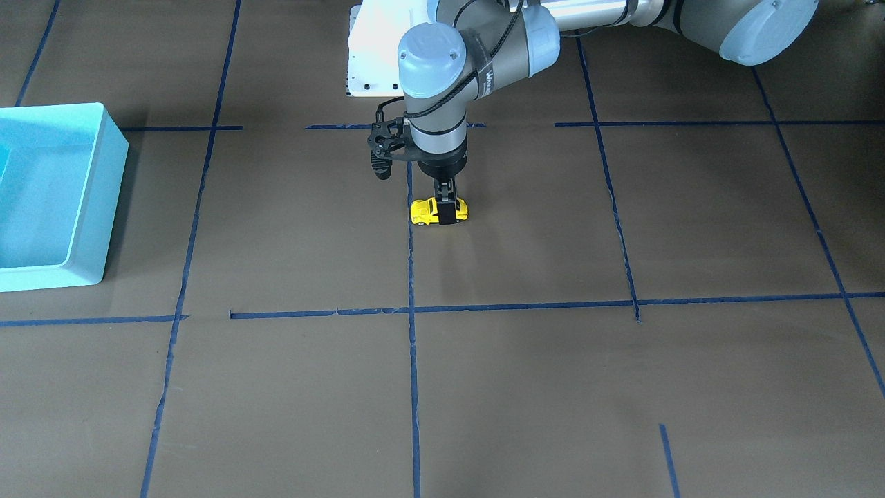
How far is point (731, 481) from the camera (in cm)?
74.9
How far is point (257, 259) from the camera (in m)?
0.860
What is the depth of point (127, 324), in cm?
80.6
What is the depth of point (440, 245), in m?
0.885
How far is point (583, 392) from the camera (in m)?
0.787
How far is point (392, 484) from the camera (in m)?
0.722
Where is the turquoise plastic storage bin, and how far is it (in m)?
(62, 166), 0.918 m
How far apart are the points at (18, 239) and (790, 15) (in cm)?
127.2
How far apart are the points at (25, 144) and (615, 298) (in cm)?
115.7
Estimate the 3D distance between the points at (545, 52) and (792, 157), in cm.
76.6
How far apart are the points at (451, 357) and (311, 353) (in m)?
0.234
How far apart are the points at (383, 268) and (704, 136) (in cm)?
73.4
